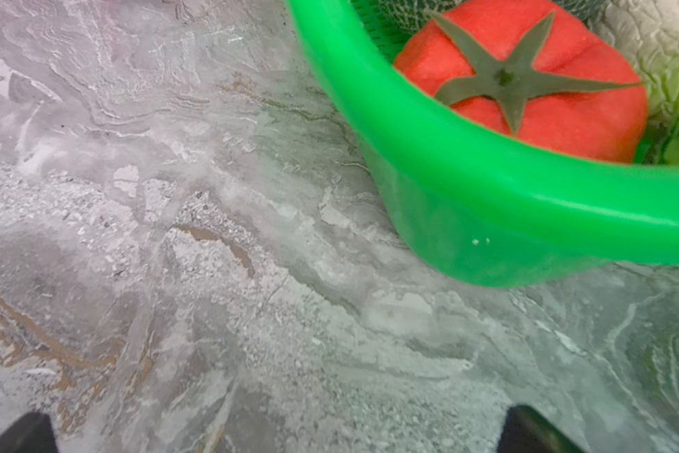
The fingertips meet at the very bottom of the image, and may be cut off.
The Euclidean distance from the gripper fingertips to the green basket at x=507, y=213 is 60 millimetres.
